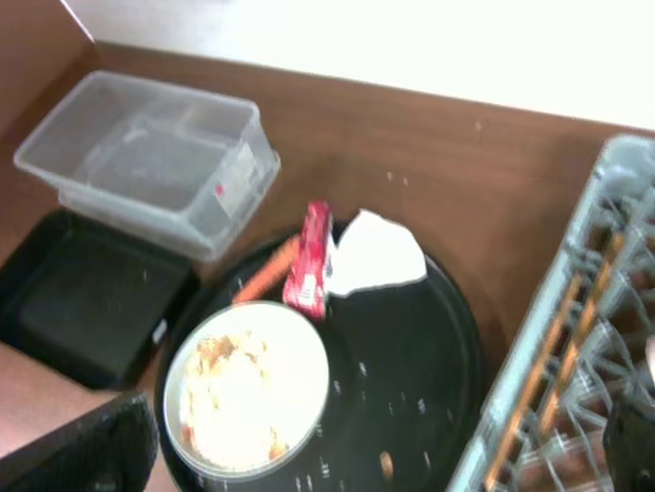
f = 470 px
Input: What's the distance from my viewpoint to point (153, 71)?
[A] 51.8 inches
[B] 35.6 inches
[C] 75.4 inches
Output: B
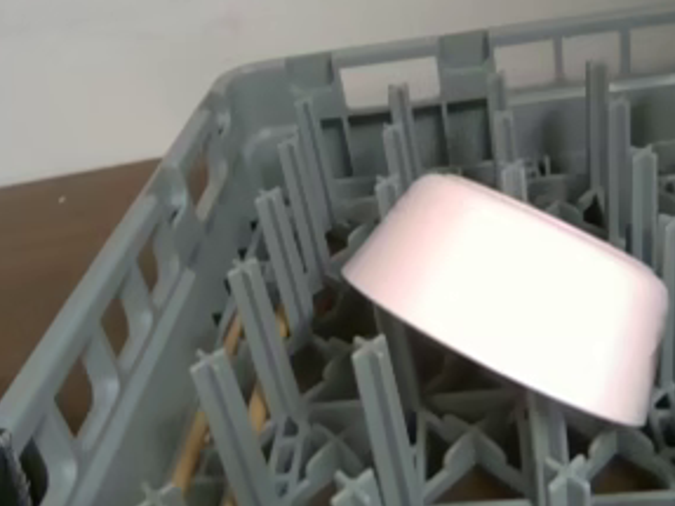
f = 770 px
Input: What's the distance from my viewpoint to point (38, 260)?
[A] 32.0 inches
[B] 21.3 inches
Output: B
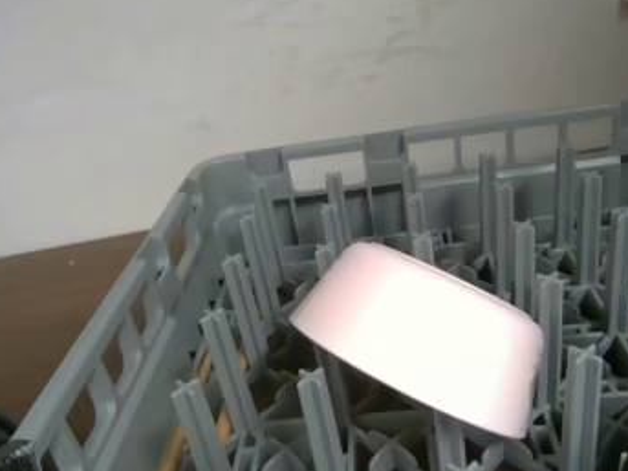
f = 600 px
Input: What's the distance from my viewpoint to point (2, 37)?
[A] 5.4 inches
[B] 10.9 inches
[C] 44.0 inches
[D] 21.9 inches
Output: D
